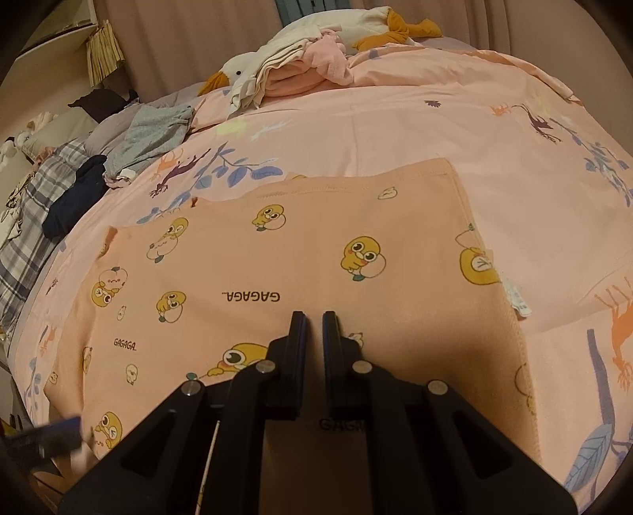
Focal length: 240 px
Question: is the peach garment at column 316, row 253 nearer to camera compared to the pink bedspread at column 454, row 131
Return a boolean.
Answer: true

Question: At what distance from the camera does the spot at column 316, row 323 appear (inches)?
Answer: about 4.3 inches

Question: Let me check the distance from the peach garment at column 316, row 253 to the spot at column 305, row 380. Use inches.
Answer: about 2.7 inches

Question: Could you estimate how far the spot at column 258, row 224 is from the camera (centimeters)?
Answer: about 16.2 centimeters

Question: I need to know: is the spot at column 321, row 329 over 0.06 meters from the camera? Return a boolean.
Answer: true

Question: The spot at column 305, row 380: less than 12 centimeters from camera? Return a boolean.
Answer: true

